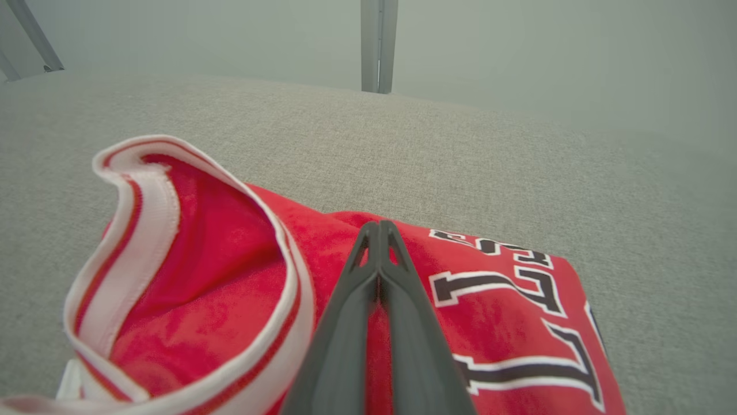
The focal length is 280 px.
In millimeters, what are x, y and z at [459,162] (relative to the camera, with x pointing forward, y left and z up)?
(240, -78, 37)

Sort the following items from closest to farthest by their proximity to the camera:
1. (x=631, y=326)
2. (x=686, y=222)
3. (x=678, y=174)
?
(x=631, y=326), (x=686, y=222), (x=678, y=174)

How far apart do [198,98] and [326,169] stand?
20.9cm

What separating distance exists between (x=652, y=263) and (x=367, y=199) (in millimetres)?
190

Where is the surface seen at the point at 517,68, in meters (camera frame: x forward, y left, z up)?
(0.570, -0.305, 0.282)

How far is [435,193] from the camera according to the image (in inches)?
8.25

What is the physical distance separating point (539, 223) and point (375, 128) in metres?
0.164

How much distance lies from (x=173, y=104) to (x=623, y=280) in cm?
42.7

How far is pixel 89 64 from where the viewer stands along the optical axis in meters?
0.762

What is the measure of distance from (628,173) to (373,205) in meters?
0.238

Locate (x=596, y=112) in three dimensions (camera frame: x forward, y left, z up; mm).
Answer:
(593, -489, 202)

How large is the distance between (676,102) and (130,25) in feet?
4.080

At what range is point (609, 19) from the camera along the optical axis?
1.589 ft

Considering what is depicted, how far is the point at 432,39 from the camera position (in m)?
0.571

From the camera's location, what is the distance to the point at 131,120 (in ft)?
0.919

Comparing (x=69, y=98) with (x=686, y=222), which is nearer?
(x=686, y=222)

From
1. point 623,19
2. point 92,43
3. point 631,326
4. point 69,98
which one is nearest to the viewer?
point 631,326

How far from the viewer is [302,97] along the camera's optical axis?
0.330 meters

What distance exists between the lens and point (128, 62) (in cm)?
73.3

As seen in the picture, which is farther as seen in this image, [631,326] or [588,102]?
[588,102]

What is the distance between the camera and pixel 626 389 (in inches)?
4.91

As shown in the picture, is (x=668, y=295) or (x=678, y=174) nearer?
(x=668, y=295)

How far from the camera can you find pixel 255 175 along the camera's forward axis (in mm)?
218
